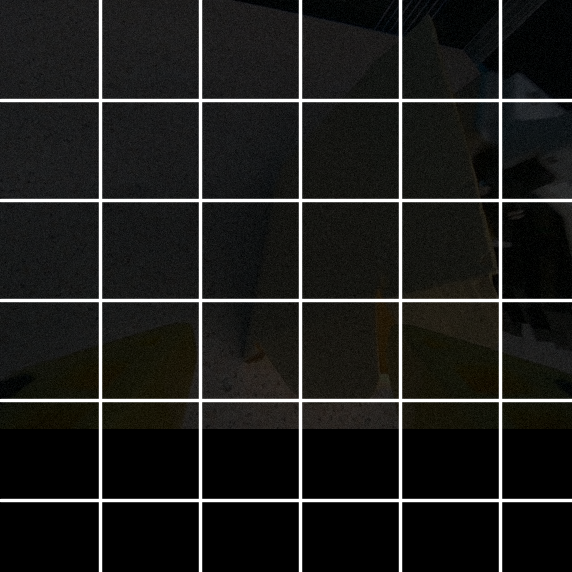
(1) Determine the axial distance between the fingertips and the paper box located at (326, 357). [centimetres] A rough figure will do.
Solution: 5 cm
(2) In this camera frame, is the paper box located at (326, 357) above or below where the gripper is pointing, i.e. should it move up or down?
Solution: Down
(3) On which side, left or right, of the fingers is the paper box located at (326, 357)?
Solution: Right
